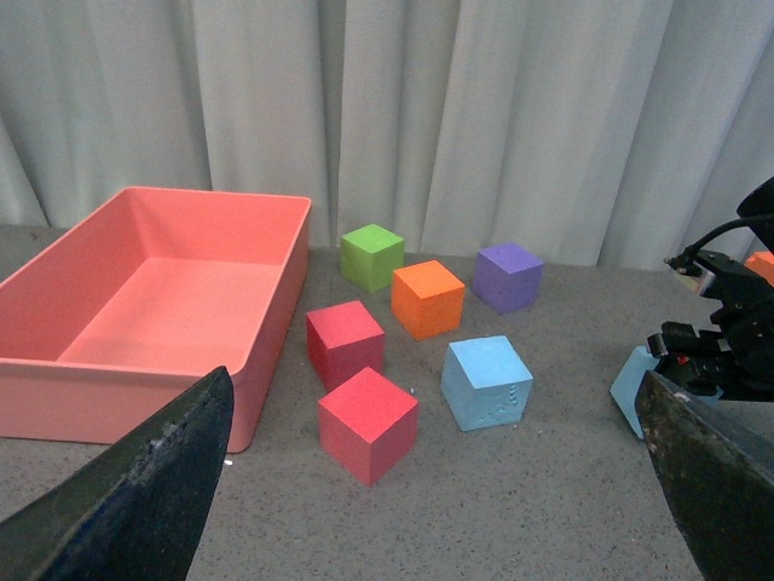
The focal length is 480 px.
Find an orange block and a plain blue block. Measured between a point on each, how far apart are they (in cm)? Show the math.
Orange block: at (428, 295), depth ≈ 52.6 cm
Plain blue block: at (485, 380), depth ≈ 42.0 cm
Offset across the image ≈ 8.4 cm
Depth offset = 52.6 - 42.0 = 10.6 cm
Straight-line distance = sqrt(offset across the image^2 + depth offset^2) = sqrt(8.4^2 + 10.6^2) = 13.5 cm
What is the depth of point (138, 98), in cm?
61.7
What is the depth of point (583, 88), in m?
0.583
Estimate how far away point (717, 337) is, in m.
0.389
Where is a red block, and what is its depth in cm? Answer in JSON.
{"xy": [369, 416], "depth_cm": 38.0}
